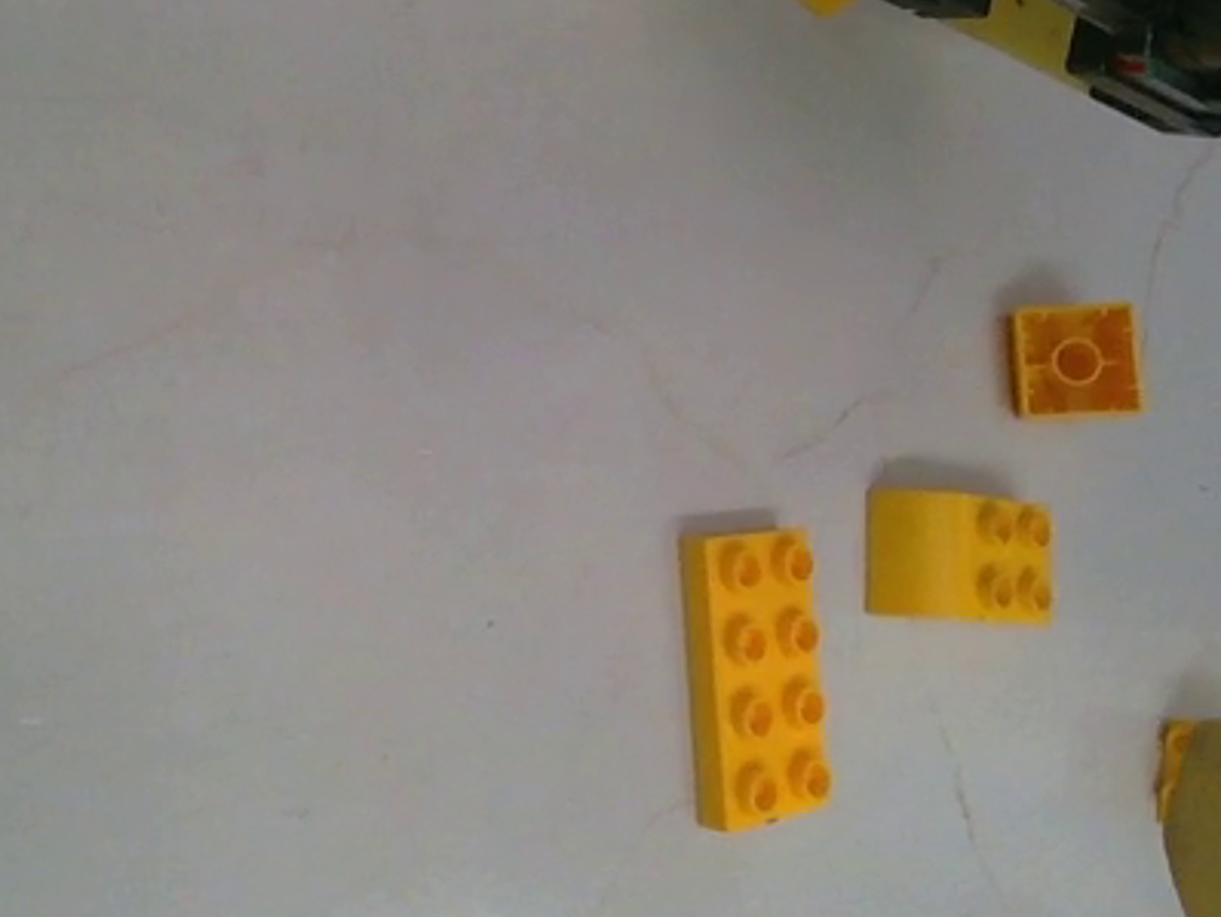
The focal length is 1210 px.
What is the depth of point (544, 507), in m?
0.25
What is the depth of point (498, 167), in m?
0.26
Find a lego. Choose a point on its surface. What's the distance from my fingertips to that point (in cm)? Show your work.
Where the fingertips would meet: pixel (564, 787), depth ≈ 9.4 cm
Lego: pixel (750, 584), depth ≈ 26.8 cm
Ahead = object depth − fingertip depth = 26.8 − 9.4 = 17.4 cm
Right of the fingertips ≈ 4.4 cm
Down from the fingertips ≈ 2.0 cm
Total distance = √(ahead² + right² + down²) = √(17.4² + 4.4² + 2.0²) = 18.1 cm
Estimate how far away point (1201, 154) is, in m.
0.43
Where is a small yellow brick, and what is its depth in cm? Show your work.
Location: (1078, 354)
Edge pixels: (1010, 360), (1139, 360)
Span in the image = 1139 − 1010 = 129 px
Real span ≈ 3.4 cm
Distance from the camera = focal length × real span / span in the image = 1210 × 3.4 / 129 = 31.9 cm
